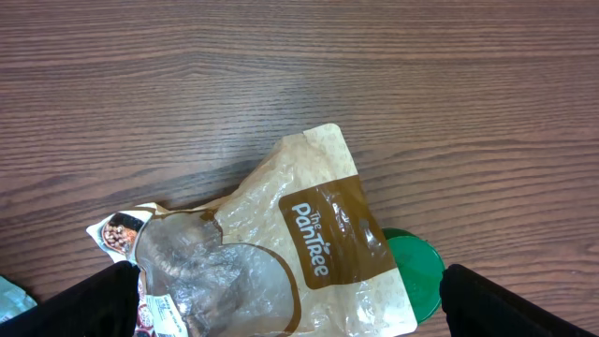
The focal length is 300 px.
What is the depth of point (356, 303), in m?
0.20
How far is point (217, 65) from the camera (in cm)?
27.2
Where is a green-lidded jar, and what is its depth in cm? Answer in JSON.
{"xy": [418, 261], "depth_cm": 21.0}
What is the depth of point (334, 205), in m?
0.21
